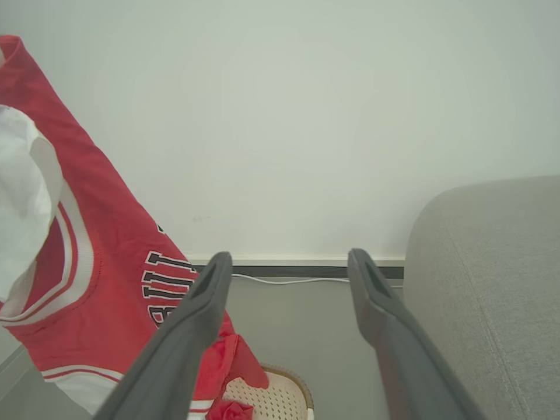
[INFO] which farther the point at <7, 286> or the basket near <286, 397>: the basket near <286, 397>
[INFO] real distance the point at <7, 286> to the basket near <286, 397>: 427 millimeters
[INFO] 3D distance between the point at <403, 184> and the point at <310, 56>: 339 millimeters
[INFO] camera depth of the point at <136, 23>: 617 millimeters
[INFO] estimated depth of the point at <403, 184>: 662 millimeters
[INFO] the point at <310, 56> depth value: 575 millimeters
[INFO] depth at the point at <438, 184>: 644 millimeters
[INFO] the point at <6, 251> depth (from camera): 180 millimeters
